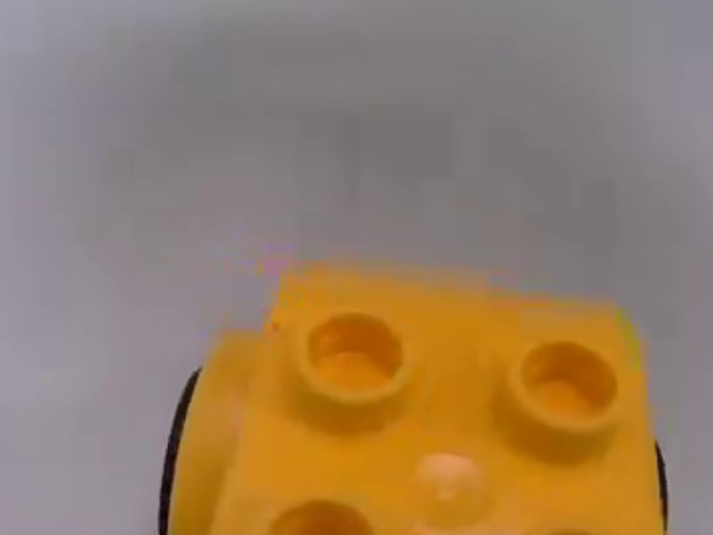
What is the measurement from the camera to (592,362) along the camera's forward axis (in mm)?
79

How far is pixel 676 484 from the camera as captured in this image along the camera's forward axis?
120 millimetres

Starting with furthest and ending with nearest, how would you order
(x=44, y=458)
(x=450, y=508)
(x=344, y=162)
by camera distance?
(x=344, y=162) → (x=44, y=458) → (x=450, y=508)

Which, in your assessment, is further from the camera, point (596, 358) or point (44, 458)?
point (44, 458)

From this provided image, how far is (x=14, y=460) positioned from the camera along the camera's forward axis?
0.384 feet

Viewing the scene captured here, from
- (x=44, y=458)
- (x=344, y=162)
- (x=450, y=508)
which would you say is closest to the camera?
(x=450, y=508)

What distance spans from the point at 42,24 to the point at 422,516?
17.1 centimetres

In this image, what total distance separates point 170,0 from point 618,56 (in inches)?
4.60

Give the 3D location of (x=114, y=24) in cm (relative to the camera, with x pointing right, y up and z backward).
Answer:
(-5.8, 5.8, -19.9)

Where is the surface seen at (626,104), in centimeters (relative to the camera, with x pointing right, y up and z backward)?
(6.7, 4.0, -19.3)

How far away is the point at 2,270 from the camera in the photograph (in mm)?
143

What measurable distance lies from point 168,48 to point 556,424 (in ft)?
0.499

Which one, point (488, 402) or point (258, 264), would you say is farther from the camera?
point (258, 264)

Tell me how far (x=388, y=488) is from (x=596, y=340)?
0.028 metres

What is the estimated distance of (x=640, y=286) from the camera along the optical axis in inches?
5.92

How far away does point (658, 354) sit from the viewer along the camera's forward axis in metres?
0.139

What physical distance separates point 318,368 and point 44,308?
0.249ft

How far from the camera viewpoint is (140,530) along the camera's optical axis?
111mm

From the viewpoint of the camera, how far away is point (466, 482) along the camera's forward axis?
0.071 metres

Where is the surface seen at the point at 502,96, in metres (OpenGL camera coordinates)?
(0.035, 0.041, -0.191)

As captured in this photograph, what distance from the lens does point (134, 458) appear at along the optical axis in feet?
0.388

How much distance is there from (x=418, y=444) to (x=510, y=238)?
0.090 m

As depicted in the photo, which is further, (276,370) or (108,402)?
(108,402)
